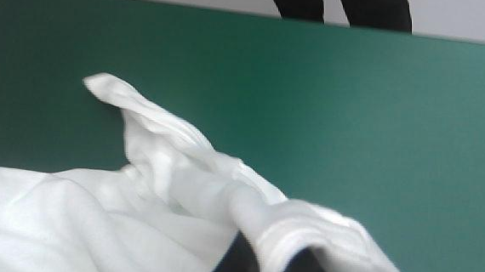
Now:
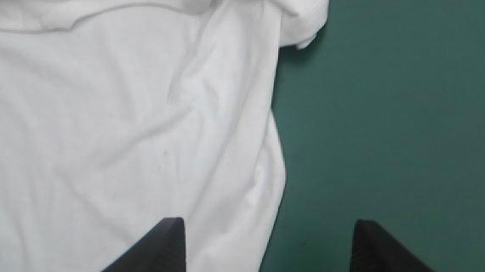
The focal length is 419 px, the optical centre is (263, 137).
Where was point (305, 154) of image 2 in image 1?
out of view
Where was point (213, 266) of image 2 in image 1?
out of view
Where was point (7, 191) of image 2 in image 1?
out of view
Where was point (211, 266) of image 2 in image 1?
out of view
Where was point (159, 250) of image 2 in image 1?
on the gripper
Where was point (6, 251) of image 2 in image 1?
out of view
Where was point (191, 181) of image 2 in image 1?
out of view
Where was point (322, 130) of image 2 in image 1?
out of view
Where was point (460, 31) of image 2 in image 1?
out of view
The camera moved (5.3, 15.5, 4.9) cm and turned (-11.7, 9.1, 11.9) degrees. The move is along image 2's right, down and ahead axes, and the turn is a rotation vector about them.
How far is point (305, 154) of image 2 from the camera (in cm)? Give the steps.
Match in image 1: out of view, so can't triangulate
Depth ≈ 38.4 cm
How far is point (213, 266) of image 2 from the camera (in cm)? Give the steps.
Match in image 1: out of view, so can't triangulate
Depth ≈ 33.5 cm
